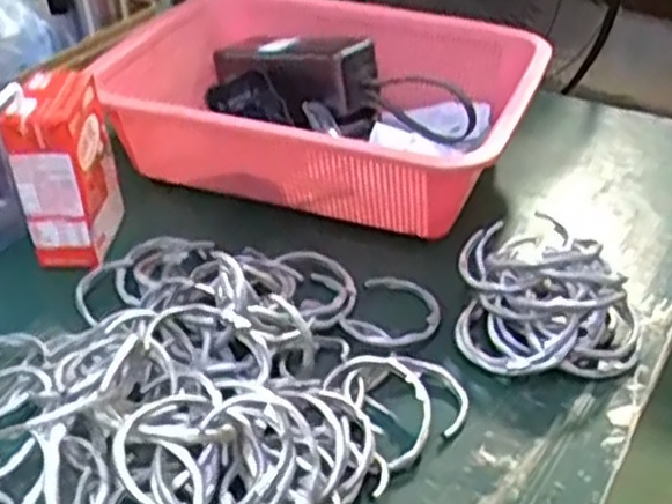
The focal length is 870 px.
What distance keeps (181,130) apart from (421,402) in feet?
0.81

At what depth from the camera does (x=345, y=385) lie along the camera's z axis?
1.488 ft

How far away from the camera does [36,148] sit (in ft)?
1.65

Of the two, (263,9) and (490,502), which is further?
(263,9)

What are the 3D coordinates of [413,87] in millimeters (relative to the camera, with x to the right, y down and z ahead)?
(59, -125, 665)

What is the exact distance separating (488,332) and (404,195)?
10.3 centimetres

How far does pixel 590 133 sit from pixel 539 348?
27.0cm

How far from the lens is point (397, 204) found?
1.802 feet

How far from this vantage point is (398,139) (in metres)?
0.62

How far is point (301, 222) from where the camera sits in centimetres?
59.5

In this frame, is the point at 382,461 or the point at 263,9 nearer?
the point at 382,461

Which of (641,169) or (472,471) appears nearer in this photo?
(472,471)

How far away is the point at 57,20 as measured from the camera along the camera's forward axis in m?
0.73

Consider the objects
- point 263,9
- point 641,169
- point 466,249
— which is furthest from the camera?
point 263,9

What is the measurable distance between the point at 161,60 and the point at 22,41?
5.26 inches

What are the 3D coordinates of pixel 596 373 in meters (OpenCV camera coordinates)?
(0.141, 0.066, 0.467)

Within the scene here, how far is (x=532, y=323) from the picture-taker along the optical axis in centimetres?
48.0

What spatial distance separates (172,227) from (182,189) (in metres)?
0.03

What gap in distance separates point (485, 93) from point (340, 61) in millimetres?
122

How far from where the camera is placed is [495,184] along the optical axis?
62.3 cm

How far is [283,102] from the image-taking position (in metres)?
0.65

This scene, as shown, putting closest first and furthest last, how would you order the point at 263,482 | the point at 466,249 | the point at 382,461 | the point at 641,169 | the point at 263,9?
the point at 263,482 < the point at 382,461 < the point at 466,249 < the point at 641,169 < the point at 263,9

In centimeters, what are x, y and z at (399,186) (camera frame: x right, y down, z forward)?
(3.9, -4.0, 53.1)
